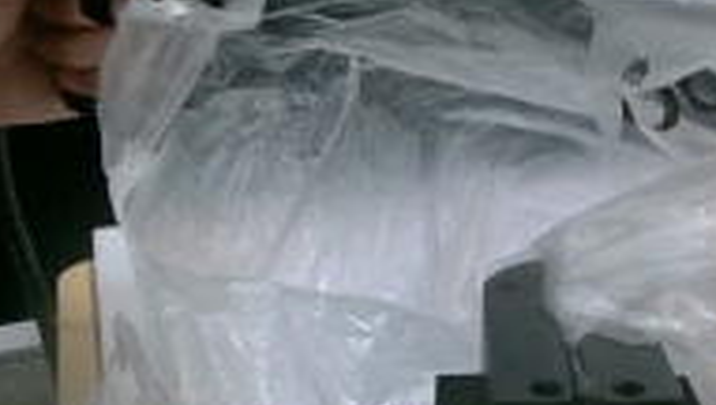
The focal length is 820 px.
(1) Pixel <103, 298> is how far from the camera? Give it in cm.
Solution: 55.4 cm
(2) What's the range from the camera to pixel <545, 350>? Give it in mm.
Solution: 89 mm
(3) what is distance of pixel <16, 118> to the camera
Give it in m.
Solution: 0.412 m
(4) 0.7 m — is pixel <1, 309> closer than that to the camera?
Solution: no
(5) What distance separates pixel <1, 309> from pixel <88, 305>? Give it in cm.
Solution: 111.3 cm
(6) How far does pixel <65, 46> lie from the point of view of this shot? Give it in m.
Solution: 0.377 m
